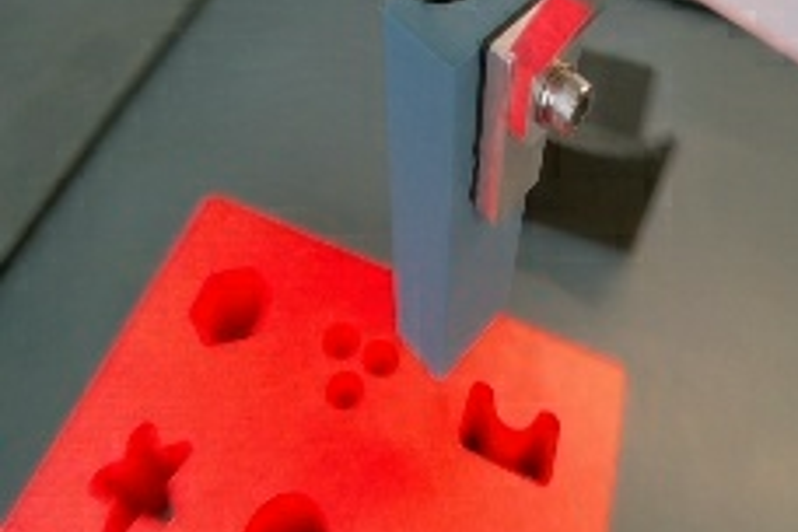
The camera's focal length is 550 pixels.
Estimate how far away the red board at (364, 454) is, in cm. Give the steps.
Actual size: about 24.3 cm
Endpoints: (50, 454), (617, 454)
Apparent size = 617 - 50 = 567 px
Distance from the camera = focal length * actual size / apparent size = 550 * 24.3 / 567 = 23.6 cm
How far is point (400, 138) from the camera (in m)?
0.135
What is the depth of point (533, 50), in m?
0.105
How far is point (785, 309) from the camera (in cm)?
34.3
